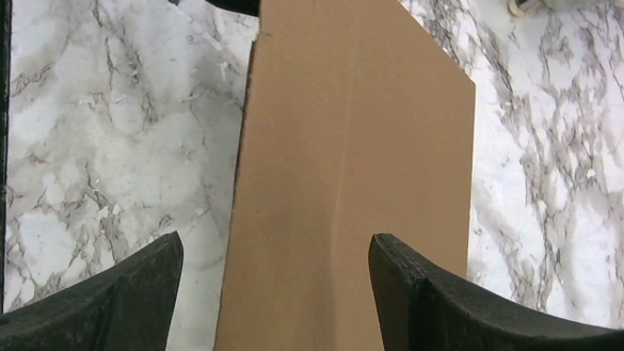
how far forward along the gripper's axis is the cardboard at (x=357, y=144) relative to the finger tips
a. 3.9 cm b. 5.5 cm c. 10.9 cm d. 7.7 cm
d. 7.7 cm
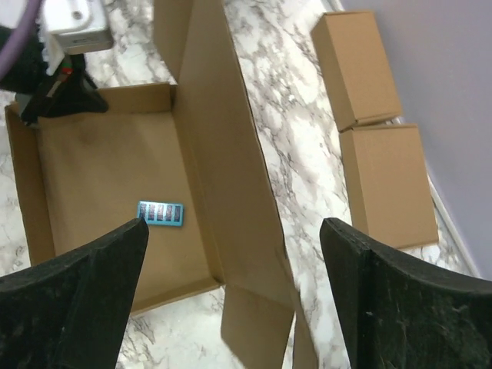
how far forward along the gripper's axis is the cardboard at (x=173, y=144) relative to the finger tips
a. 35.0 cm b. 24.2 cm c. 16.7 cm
b. 24.2 cm
